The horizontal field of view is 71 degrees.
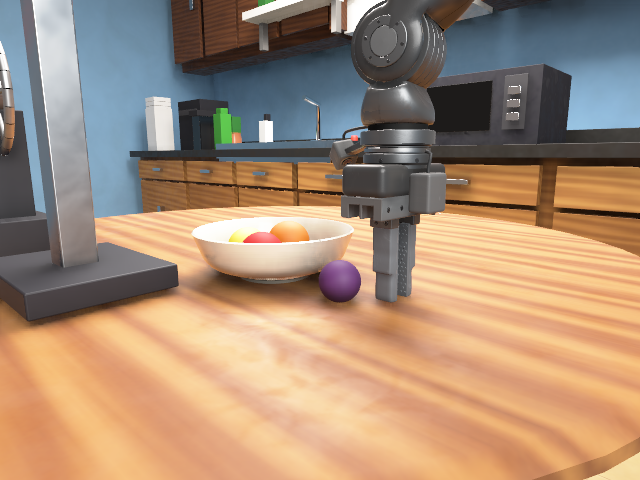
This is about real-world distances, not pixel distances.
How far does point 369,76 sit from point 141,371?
0.978ft

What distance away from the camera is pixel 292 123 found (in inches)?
152.46

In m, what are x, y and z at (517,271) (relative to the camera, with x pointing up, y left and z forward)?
(-0.039, -0.242, 0.547)

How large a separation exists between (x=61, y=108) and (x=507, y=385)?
18.00 inches

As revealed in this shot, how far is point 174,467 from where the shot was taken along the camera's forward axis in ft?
0.679

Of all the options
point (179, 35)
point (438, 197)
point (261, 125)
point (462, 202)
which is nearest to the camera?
point (438, 197)

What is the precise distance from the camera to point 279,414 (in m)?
0.249

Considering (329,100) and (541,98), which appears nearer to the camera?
(541,98)

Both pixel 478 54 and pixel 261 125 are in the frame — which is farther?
pixel 261 125

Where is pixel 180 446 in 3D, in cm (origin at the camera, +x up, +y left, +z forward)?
(-10.3, 6.9, 22.2)

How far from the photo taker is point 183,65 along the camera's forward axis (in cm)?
415.2

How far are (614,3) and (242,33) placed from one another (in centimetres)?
236.2

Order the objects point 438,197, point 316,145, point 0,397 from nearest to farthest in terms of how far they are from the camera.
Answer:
point 0,397 < point 438,197 < point 316,145

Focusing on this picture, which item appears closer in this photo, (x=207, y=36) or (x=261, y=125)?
(x=261, y=125)

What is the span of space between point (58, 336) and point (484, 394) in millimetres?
321

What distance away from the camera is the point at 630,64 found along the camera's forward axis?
86.76 inches

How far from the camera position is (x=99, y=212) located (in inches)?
153.95

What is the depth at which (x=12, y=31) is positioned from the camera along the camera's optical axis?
129.81 inches

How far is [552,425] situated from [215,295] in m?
0.323

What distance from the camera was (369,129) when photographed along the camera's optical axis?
0.414 metres

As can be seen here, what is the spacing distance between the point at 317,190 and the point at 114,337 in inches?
86.44

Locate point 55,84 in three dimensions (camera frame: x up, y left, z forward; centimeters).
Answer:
(15.0, 25.4, 42.9)

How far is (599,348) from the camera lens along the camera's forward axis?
33.1cm
